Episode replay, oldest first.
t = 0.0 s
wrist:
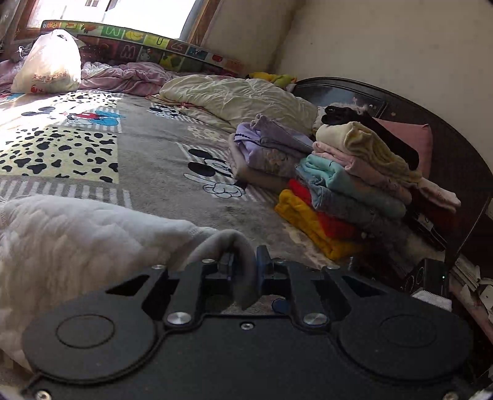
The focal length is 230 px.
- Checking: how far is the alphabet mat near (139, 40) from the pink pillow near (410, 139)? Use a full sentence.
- distance from the alphabet mat near (139, 40) to the pink pillow near (410, 139) is roughly 174.0 cm
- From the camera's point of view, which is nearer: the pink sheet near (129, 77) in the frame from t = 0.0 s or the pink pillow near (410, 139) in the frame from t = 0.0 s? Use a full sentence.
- Comparing the pink sheet near (129, 77) in the frame from t = 0.0 s and the pink pillow near (410, 139) in the frame from t = 0.0 s, the smaller distance from the camera belongs to the pink pillow.
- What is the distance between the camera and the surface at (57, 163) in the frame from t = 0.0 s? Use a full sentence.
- The surface at (57, 163) in the frame from t = 0.0 s lies at roughly 30.9 cm from the camera.
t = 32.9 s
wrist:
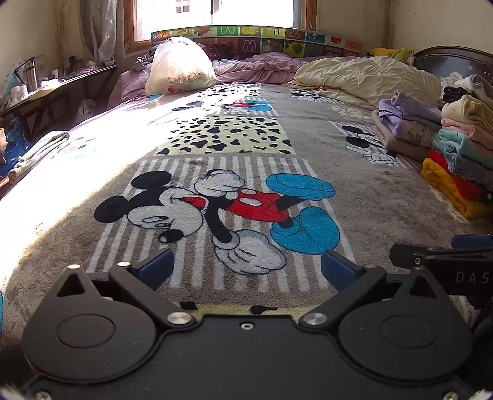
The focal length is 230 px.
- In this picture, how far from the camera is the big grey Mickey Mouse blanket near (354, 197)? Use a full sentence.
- Looking through the camera, the big grey Mickey Mouse blanket near (354, 197) is about 35.4 cm away.
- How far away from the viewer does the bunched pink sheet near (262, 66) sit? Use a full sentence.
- The bunched pink sheet near (262, 66) appears at a camera distance of 123.9 cm.
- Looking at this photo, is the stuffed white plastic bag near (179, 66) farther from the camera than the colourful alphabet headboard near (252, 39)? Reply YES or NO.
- NO
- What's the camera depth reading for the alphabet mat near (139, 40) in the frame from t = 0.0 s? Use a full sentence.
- The alphabet mat near (139, 40) in the frame from t = 0.0 s sits 118.6 cm from the camera.
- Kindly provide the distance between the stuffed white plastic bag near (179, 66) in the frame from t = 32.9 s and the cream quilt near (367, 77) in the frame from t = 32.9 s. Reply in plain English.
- Straight-line distance, the stuffed white plastic bag near (179, 66) in the frame from t = 32.9 s to the cream quilt near (367, 77) in the frame from t = 32.9 s: 93.2 cm.
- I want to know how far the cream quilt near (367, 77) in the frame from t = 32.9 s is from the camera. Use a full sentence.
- The cream quilt near (367, 77) in the frame from t = 32.9 s sits 85.4 cm from the camera.
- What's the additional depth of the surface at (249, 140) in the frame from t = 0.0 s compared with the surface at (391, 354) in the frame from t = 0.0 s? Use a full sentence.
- Taking the surface at (391, 354) in the frame from t = 0.0 s as the reference, the surface at (249, 140) in the frame from t = 0.0 s is farther away by 52.7 cm.
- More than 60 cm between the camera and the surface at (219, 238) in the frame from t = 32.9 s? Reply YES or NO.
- NO
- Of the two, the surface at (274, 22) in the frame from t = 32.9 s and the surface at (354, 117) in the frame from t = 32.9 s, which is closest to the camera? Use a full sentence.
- Between the surface at (354, 117) in the frame from t = 32.9 s and the surface at (274, 22) in the frame from t = 32.9 s, the nearer to the camera turns out to be the surface at (354, 117) in the frame from t = 32.9 s.
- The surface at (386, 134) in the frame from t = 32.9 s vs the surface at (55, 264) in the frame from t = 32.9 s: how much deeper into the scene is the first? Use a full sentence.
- Subtracting the depth of the surface at (55, 264) in the frame from t = 32.9 s from that of the surface at (386, 134) in the frame from t = 32.9 s gives 31.0 cm.
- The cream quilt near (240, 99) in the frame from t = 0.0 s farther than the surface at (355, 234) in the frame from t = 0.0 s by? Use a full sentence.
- The depth of the cream quilt near (240, 99) in the frame from t = 0.0 s exceeds that of the surface at (355, 234) in the frame from t = 0.0 s by 56.7 cm.
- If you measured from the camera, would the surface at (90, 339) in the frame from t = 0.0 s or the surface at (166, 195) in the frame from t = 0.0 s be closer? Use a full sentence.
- Between the surface at (90, 339) in the frame from t = 0.0 s and the surface at (166, 195) in the frame from t = 0.0 s, the lens is nearest to the surface at (90, 339) in the frame from t = 0.0 s.
